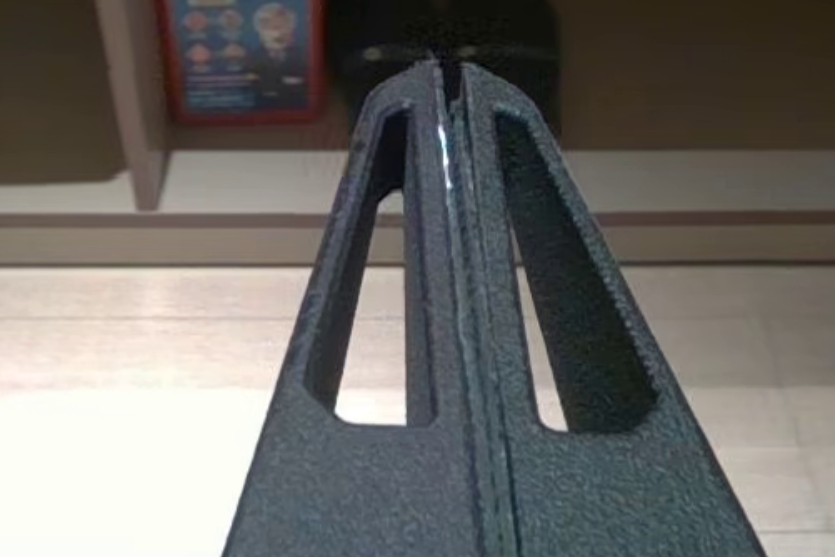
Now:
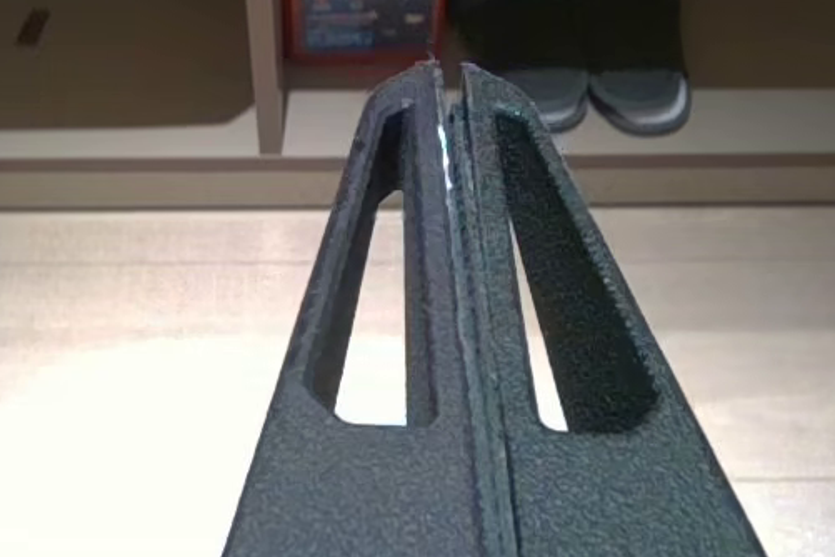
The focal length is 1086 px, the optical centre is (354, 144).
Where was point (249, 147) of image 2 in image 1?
[127, 204]
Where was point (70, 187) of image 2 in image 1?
out of view
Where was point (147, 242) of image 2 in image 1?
[29, 298]
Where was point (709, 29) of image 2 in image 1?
[588, 91]
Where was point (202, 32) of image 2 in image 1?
[93, 94]
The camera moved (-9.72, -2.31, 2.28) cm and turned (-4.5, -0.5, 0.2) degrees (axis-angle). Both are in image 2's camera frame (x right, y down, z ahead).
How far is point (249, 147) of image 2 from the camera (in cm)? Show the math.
Match in image 1: (127, 204)
Lens distortion: small
Without the rotation = (127, 204) rotated by (4.5, 0.5, -0.2) degrees = (137, 119)
Disparity in x = 137 - 249 = -112 px
Pixels from centre = 137 - 354 = -217 px
Depth = (focal length * move right - pixels from centre * move ahead) / disparity = (1086 * (-9.72) - (-217) * 2.28) / (-112) = (-10555.92 - (-494.76)) / (-112) = -10061.16 / (-112) = 89.8 cm
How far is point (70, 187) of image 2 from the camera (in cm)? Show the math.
Match in image 1: out of view, so can't triangulate
Estimated depth ≈ 91.5 cm
